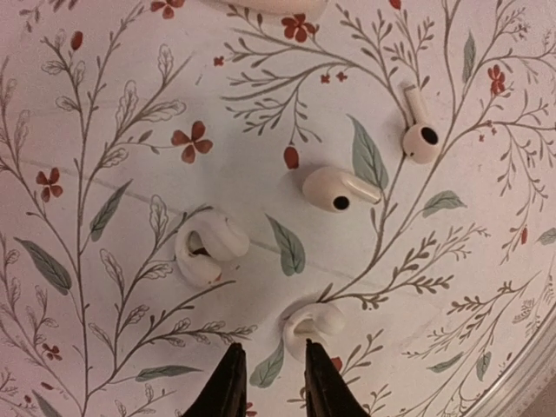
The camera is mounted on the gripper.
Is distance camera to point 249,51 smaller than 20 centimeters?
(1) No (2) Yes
2
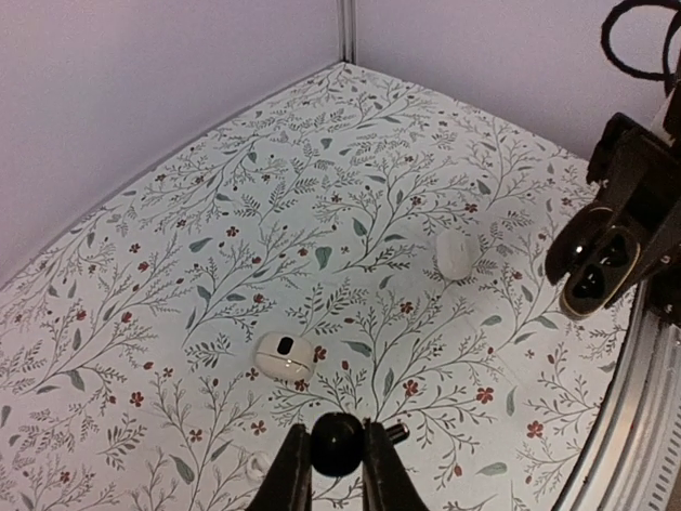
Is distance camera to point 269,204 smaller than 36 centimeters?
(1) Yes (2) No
2
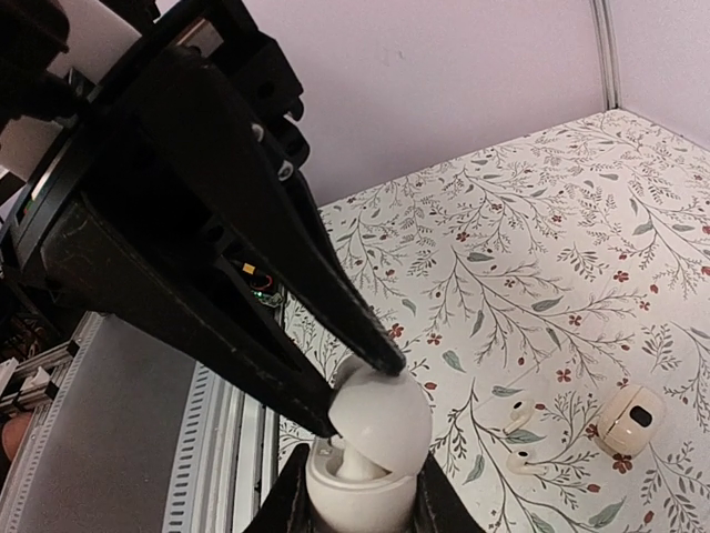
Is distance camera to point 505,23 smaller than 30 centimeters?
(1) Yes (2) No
2
